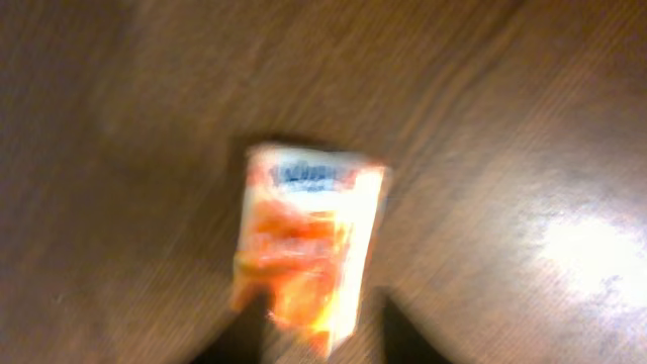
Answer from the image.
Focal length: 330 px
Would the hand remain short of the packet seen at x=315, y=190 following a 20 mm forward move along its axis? Yes
